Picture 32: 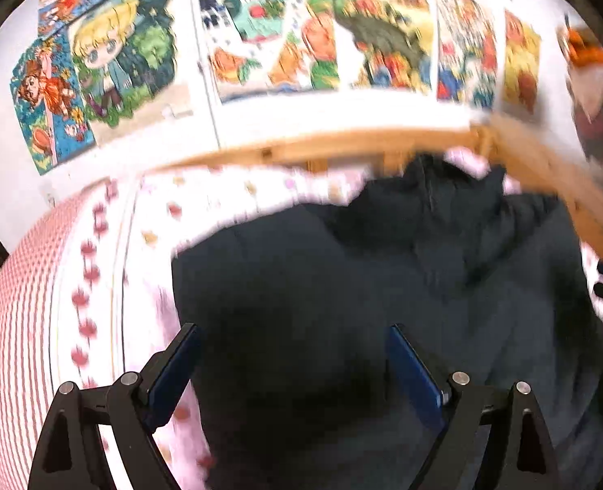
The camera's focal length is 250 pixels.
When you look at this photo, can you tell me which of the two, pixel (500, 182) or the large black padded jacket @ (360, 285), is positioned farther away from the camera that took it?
Pixel (500, 182).
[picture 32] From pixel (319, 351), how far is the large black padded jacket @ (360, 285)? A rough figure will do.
0.07 meters.
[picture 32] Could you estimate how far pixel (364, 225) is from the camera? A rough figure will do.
0.23 meters.
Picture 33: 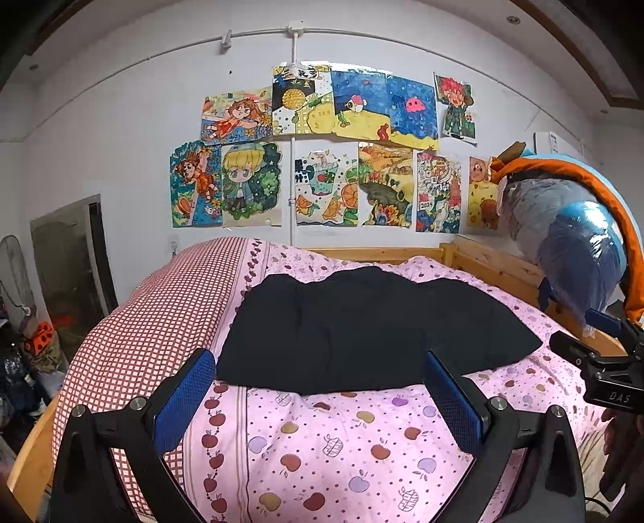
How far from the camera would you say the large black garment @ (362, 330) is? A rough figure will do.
0.31 meters.
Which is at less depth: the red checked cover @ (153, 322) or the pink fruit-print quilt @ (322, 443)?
The pink fruit-print quilt.
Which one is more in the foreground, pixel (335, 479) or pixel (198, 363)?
Pixel (198, 363).
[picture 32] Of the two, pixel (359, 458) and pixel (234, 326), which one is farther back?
Pixel (234, 326).
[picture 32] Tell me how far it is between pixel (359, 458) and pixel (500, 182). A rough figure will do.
0.33 meters.
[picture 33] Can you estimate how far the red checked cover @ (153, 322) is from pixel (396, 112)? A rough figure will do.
1.14 meters.
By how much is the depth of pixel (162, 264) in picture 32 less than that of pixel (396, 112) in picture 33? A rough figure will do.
0.67 meters.
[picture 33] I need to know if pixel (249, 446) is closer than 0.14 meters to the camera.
No.
